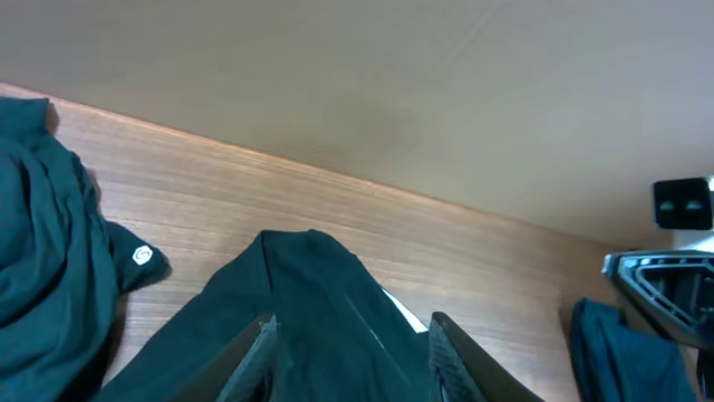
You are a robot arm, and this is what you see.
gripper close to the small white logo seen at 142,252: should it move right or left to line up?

Left

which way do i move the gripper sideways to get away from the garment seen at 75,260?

Right

